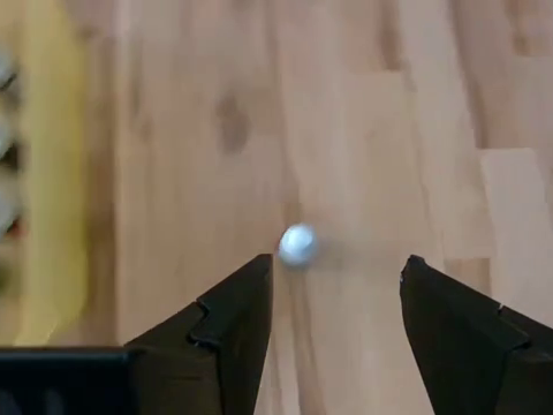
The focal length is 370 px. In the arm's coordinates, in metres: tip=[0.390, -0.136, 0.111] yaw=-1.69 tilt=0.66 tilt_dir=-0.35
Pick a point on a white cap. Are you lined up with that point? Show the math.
White cap: pixel (297, 243)
Going straight down, the gripper lands at: (293, 300)
Error right in the image ≈ -0.005 m
Error up in the image ≈ 0.024 m
Image right, in the arm's axes = (cos(yaw), sin(yaw)) = (cos(-1.69), sin(-1.69)) = (-0.119, -0.993)
Image up, in the arm's axes = (-sin(yaw), cos(yaw)) = (0.993, -0.119)
Move = error right × image right + error up × image up = -0.005 × (-0.119, -0.993) + 0.024 × (0.993, -0.119) = (0.024, 0.002) m
Goal = tip + move = (0.390, -0.136) + (0.024, 0.002) = (0.414, -0.134) m
Distance to move = √(0.024² + 0.002²) = 0.024 m
Lined up (within 0.02 m)? 0.024 ≥ 0.02, so no
